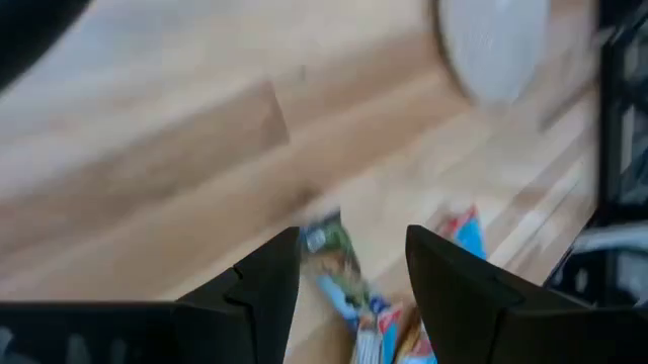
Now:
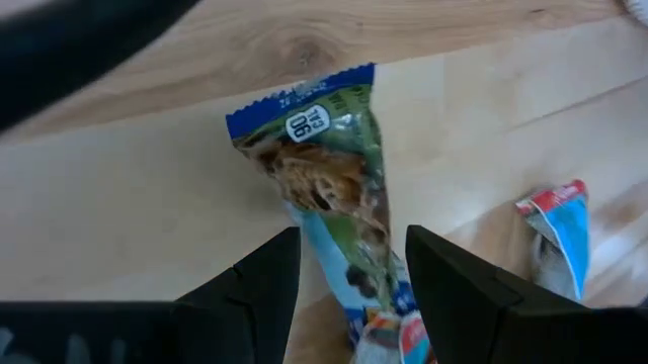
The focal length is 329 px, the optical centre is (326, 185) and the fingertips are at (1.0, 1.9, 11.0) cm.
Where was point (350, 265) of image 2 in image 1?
[346, 294]
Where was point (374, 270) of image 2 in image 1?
[358, 294]
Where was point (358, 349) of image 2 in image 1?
[357, 340]
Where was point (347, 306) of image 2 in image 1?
[348, 318]
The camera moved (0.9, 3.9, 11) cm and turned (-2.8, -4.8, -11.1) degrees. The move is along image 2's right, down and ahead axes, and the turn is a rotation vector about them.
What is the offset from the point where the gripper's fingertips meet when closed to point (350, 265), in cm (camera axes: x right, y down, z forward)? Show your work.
Match in image 1: (346, 294)
Lens distortion: small
Without the rotation = (346, 294) rotated by (2.8, 4.8, 11.1) degrees = (353, 282)
Shift in y = 282 - 265 = 17 px
Pixels from centre = 282 - 185 = 97 px
Depth = (focal length × move down - pixels from centre × move ahead) / shift = (329 × 3.9 - 97 × 11) / 17 = (1283.1 - 1067) / 17 = 216.1 / 17 = 12.7 cm
Right of the camera = (x - centre x) × depth / focal length = (350 - 326) × 12.7 / 329 = 0.9 cm
Down from the camera = (y - centre y) × depth / focal length = (265 - 185) × 12.7 / 329 = 3.1 cm
Offset = (right, down, depth) - fingertips = (0.9, 3.1, 12.7) - (1.0, 1.9, 11.0) = (-0.1, 1.2, 1.7) cm
Would the fingertips close on that exact spot? maybe
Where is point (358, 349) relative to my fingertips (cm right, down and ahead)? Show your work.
Match in image 1: (357, 340)
Lens distortion: small
Without the rotation = (357, 340) rotated by (2.8, 4.8, 11.1) degrees = (355, 328)
Shift in y = 328 - 349 = -21 px
Pixels from centre = 328 - 185 = 143 px
Depth = (focal length × move down - pixels from centre × move ahead) / shift = (329 × 3.9 - 143 × 11) / (-21) = (1283.1 - 1573) / (-21) = -289.9 / (-21) = 13.8 cm
Right of the camera = (x - centre x) × depth / focal length = (358 - 326) × 13.8 / 329 = 1.3 cm
Down from the camera = (y - centre y) × depth / focal length = (349 - 185) × 13.8 / 329 = 6.9 cm
Offset = (right, down, depth) - fingertips = (1.3, 6.9, 13.8) - (1.0, 1.9, 11.0) = (0.3, 5.0, 2.8) cm
Would the fingertips close on that exact spot? no
